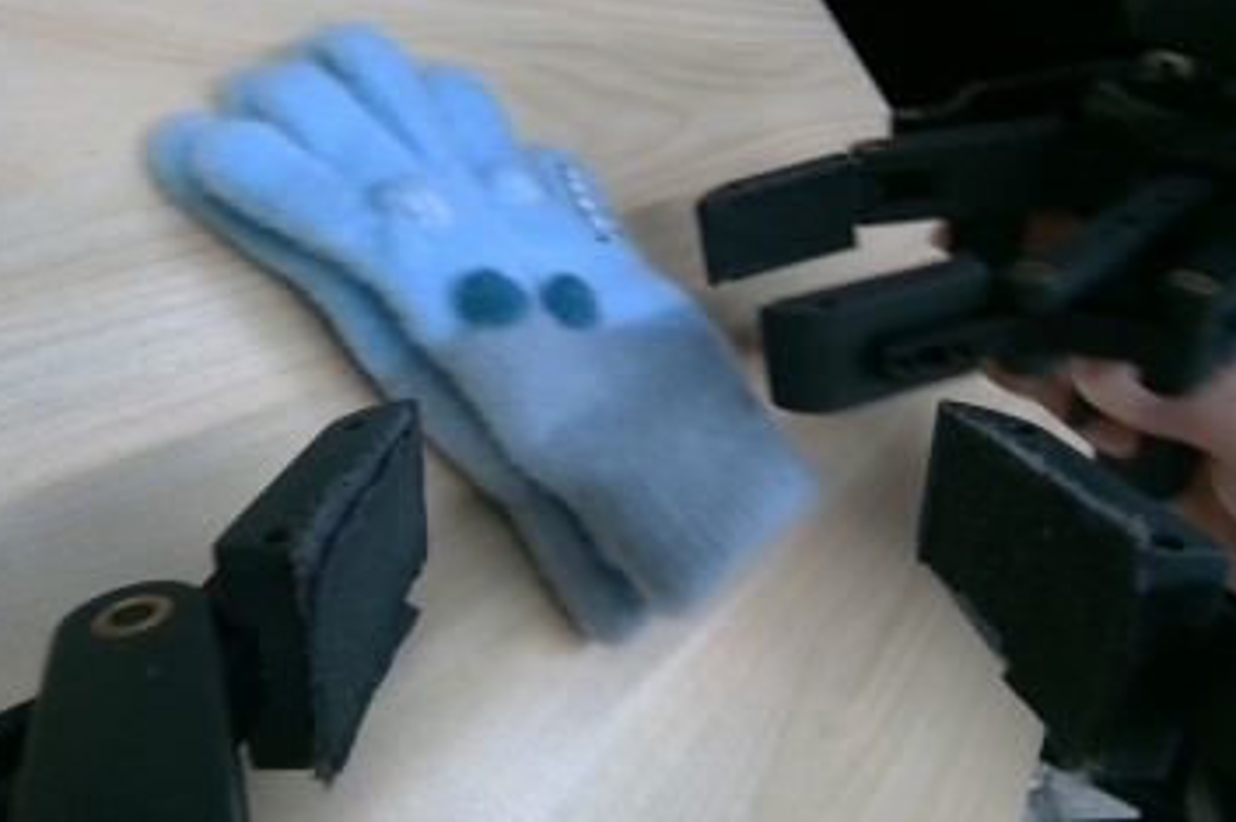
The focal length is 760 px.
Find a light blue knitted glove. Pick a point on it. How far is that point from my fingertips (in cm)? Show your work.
Where the fingertips would meet: pixel (674, 453), depth ≈ 11.4 cm
Light blue knitted glove: pixel (365, 166), depth ≈ 14.0 cm
Ahead = object depth − fingertip depth = 14.0 − 11.4 = 2.6 cm
Right of the fingertips ≈ -5.5 cm
Down from the fingertips ≈ -5.1 cm
Distance = √(ahead² + right² + down²) = √(2.6² + (-5.5)² + (-5.1)²) = 7.9 cm
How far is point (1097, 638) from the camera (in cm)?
7.1
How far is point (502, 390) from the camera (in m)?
0.133
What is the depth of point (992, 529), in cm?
8.7
